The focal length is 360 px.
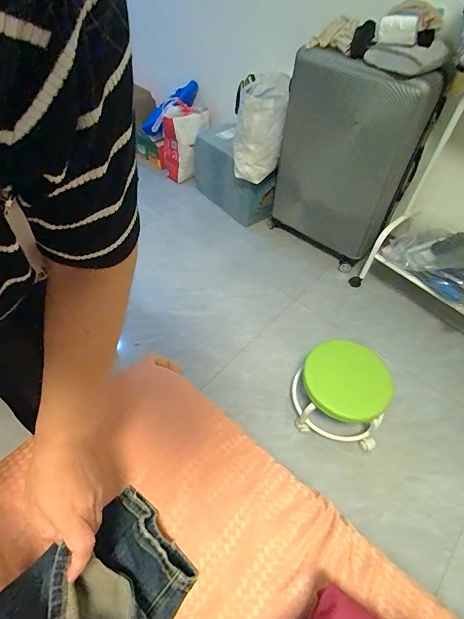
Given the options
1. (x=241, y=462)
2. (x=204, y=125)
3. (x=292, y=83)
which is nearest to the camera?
(x=241, y=462)

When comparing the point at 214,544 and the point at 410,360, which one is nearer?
the point at 214,544

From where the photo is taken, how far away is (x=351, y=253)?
1.617m

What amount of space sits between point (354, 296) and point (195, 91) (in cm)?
142.4

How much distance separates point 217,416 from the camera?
61.8 centimetres

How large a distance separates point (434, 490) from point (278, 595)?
798 mm

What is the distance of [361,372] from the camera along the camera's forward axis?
1004mm

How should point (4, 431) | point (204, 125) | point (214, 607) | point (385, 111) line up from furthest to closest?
point (204, 125) > point (385, 111) > point (4, 431) > point (214, 607)

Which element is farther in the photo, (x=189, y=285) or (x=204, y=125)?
(x=204, y=125)

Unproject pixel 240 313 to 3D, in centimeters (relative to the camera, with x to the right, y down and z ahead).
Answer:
(3.6, 1.6, 153.0)

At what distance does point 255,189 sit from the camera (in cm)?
172.3

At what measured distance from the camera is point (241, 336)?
1426 mm

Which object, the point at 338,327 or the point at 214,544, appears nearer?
the point at 214,544

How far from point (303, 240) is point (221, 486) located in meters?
1.392

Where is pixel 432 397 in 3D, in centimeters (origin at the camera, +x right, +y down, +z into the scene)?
(69.8, 30.6, 126.4)

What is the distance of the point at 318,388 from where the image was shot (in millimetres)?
1042

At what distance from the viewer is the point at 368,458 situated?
3.660 ft

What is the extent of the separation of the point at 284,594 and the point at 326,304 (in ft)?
3.878

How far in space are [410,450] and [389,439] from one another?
64 millimetres

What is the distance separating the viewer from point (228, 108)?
6.057ft

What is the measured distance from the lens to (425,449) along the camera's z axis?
1.144 metres

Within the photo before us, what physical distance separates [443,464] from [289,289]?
0.857 m

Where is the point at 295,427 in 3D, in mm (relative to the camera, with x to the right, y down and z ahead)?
(208, 386, 1193)
